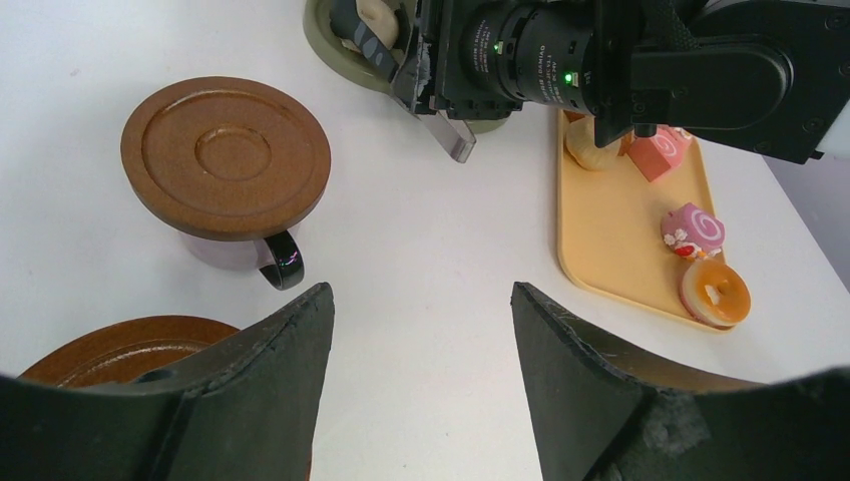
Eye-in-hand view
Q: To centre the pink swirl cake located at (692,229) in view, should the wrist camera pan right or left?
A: right
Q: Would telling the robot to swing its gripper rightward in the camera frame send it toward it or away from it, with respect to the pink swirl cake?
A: toward it
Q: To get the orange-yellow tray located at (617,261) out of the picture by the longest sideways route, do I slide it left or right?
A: left
